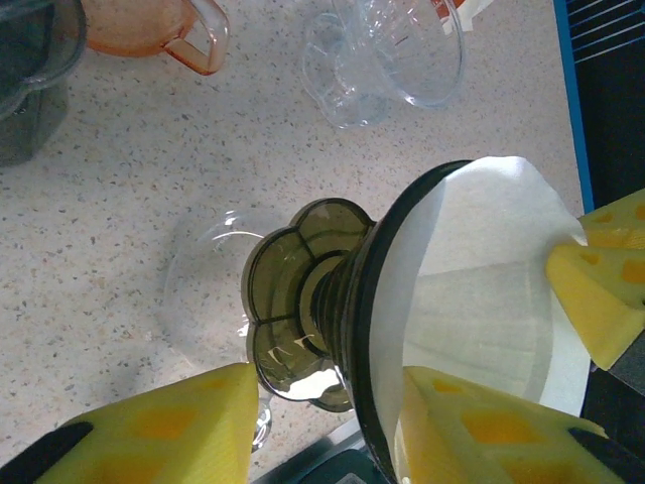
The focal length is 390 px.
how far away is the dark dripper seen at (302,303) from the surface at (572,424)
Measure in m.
My estimate is 0.117 metres.

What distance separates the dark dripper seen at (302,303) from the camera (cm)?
Roughly 16.9 centimetres.

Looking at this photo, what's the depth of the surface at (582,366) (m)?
About 0.142 metres from the camera.

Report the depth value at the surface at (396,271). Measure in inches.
3.7 inches.

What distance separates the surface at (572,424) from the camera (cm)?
6.3 centimetres.

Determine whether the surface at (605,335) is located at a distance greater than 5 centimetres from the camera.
yep

